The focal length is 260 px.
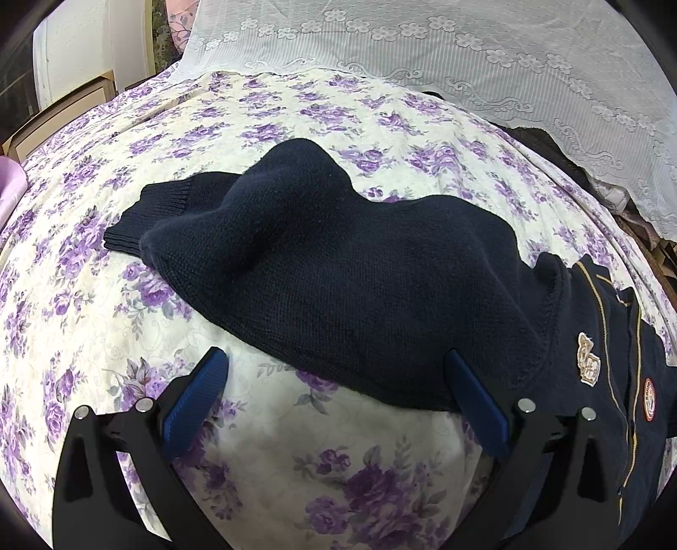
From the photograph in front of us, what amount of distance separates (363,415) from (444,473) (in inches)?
1.66

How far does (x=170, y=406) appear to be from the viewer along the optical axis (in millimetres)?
63

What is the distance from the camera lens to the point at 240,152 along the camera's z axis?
0.195 meters

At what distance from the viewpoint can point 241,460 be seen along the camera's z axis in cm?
7.4

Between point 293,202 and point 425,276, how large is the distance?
70 mm

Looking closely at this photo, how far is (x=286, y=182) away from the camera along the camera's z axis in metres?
0.114

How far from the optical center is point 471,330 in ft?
0.323

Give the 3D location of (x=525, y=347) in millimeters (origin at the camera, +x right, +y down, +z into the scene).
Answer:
(91, 33, 97)

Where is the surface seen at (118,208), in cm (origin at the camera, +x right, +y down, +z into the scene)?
(-16.9, -5.4, 14.5)

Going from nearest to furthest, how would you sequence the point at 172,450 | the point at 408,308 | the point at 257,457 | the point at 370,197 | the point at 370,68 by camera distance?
1. the point at 172,450
2. the point at 257,457
3. the point at 408,308
4. the point at 370,197
5. the point at 370,68

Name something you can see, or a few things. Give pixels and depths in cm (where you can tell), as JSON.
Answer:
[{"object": "white lace cloth", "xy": [466, 51]}, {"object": "floral bedsheet", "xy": [106, 296]}, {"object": "wooden box", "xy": [55, 114]}, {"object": "small navy knit cardigan", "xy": [339, 271], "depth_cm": 12.0}]

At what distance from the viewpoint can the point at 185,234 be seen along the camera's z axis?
87 millimetres

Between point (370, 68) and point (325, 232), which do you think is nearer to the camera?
point (325, 232)

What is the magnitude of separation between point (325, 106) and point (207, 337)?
12.27 inches

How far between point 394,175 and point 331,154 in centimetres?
5.7

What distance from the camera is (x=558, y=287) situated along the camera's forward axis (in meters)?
0.129

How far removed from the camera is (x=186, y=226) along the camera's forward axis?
89 millimetres

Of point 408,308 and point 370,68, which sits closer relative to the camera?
point 408,308
